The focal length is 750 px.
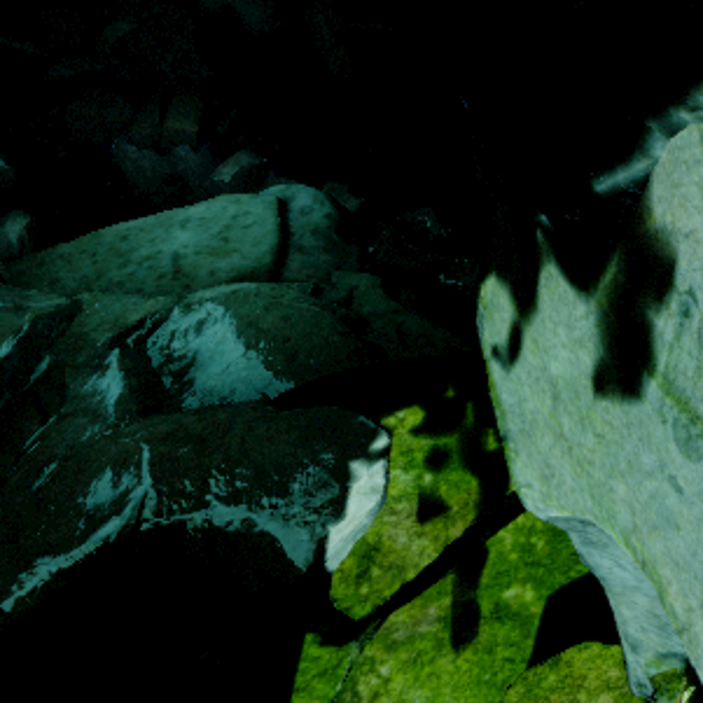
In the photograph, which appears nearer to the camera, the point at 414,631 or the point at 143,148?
the point at 414,631

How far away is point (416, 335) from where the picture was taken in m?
10.4

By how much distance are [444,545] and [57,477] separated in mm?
5059

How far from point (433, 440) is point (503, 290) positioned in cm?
488

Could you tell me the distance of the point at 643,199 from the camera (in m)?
2.18

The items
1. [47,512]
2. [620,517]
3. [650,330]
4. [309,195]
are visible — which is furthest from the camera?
[309,195]

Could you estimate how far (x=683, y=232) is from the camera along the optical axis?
2.01 m

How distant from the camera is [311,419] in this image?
8.70m

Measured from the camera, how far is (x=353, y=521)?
756 centimetres

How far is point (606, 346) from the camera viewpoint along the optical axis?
251cm

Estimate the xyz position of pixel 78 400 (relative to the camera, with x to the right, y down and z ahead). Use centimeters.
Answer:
(-361, 61, 1084)

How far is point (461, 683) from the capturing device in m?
5.87

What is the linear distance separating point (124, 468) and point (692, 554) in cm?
795

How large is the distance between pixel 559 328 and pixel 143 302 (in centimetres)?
1024

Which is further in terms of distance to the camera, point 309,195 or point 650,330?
point 309,195

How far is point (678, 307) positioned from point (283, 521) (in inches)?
245

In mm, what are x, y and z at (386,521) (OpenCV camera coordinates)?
(385, 1658, 7556)

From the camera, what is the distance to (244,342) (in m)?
10.7

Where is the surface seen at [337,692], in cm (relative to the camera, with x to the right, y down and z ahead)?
(-7, 275, 639)

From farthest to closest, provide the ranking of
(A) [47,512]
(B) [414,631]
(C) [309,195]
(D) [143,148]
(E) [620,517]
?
(D) [143,148]
(C) [309,195]
(A) [47,512]
(B) [414,631]
(E) [620,517]

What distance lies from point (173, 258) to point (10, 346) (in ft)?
9.28

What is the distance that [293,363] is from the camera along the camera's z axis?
10.1 metres

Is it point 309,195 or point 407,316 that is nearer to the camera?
point 407,316
